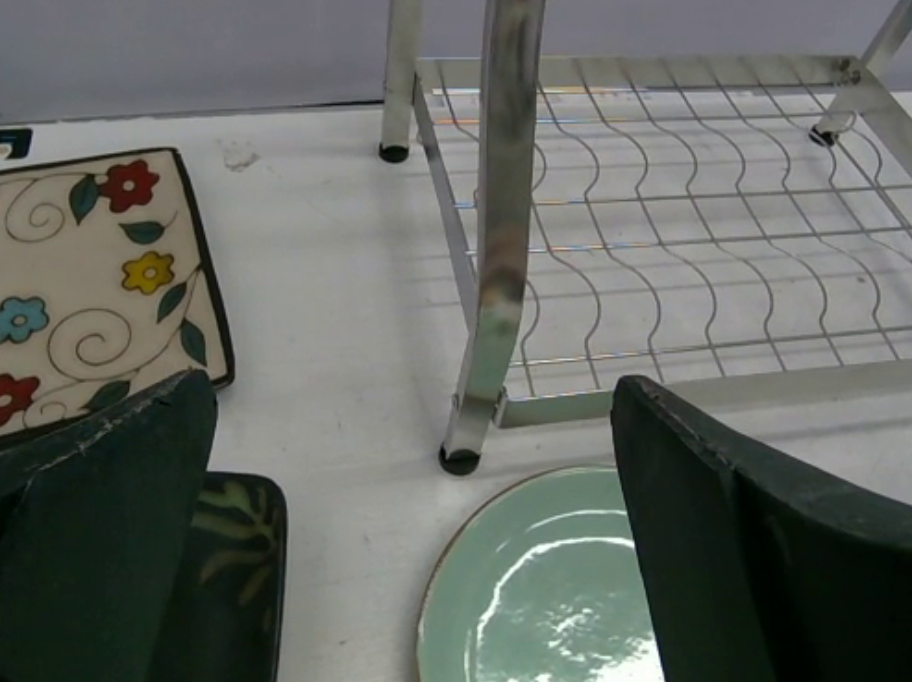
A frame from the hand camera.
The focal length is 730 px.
If the cream floral plate at pixel [36, 292] were dragged vertically to the bottom of the photo, would the bottom-right quarter contain it?
=> no
Which vertical edge of the picture, left or right, is furthest from the cream floral plate at pixel [36, 292]?
=> right
